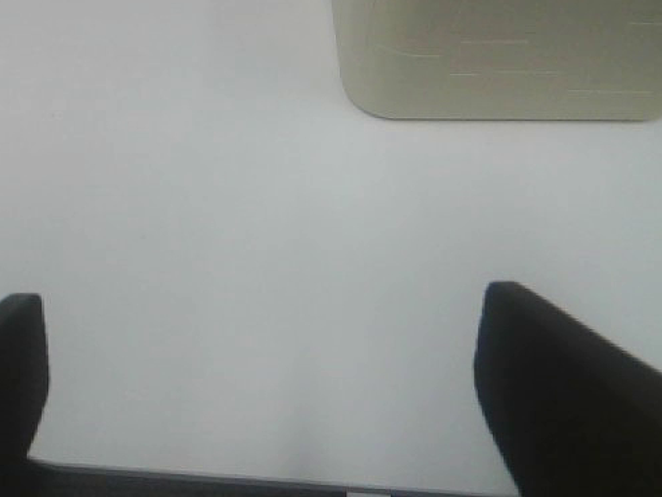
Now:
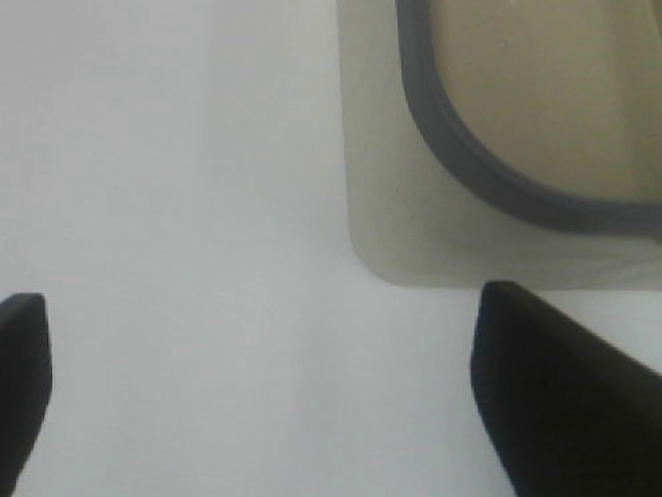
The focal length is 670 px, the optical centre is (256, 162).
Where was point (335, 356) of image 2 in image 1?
[332, 177]
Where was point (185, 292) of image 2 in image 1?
[193, 129]
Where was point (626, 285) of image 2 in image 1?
[593, 110]
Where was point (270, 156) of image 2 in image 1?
[268, 33]
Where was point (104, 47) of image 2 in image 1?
out of view
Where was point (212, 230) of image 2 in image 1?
[217, 85]
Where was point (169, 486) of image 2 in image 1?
[180, 276]
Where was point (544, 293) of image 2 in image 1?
[521, 128]
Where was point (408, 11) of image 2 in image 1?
out of view
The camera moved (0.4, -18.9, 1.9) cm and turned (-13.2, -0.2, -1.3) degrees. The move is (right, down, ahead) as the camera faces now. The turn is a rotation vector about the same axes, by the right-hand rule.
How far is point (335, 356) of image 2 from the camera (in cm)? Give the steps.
Same point in image 1: (332, 177)
Lens distortion: small
With the camera's turn undone = (332, 177) rotated by (13.2, 0.2, 1.3) degrees = (337, 22)
Shift in y = 22 - 356 = -334 px
Pixels from centre = 22 - 162 = -140 px
Depth = (focal length * move down - pixels from centre * move ahead) / shift = (670 * (-18.9) - (-140) * 1.9) / (-334) = (-12663 - (-266)) / (-334) = -12397 / (-334) = 37.1 cm
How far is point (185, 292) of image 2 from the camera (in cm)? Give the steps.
Same point in image 1: (193, 129)
Lens distortion: small
With the camera's turn undone = (193, 129) rotated by (13.2, 0.2, 1.3) degrees = (196, -32)
Shift in y = -32 - 292 = -324 px
Pixels from centre = -32 - 162 = -194 px
Depth = (focal length * move down - pixels from centre * move ahead) / shift = (670 * (-18.9) - (-194) * 1.9) / (-324) = (-12663 - (-368.6)) / (-324) = -12294.4 / (-324) = 37.9 cm
